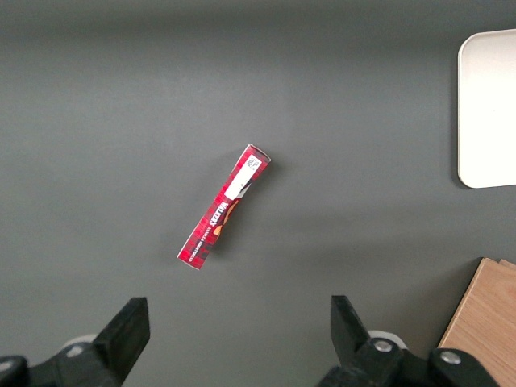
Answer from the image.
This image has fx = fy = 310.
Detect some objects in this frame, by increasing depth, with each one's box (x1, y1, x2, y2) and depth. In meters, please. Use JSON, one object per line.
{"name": "red snack box", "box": [177, 144, 271, 269], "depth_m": 0.475}
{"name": "white plastic tray", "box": [458, 30, 516, 188], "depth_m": 0.528}

